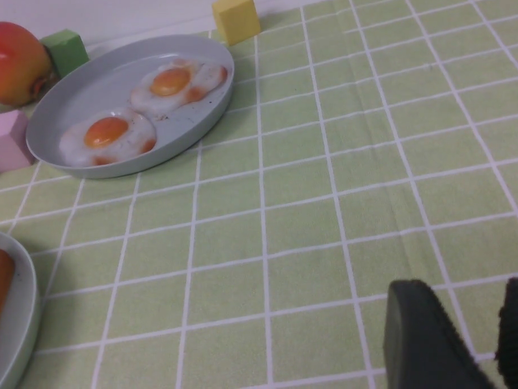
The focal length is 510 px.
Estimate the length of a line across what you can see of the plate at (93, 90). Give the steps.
Actual span ≈ 18.6 cm
Edges: (32, 153), (233, 63)
Span in pixels = √((233 - 32)² + (153 - 63)²) = 220 px
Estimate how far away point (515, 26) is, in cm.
40.9
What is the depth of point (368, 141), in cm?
35.9
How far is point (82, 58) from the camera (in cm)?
53.5
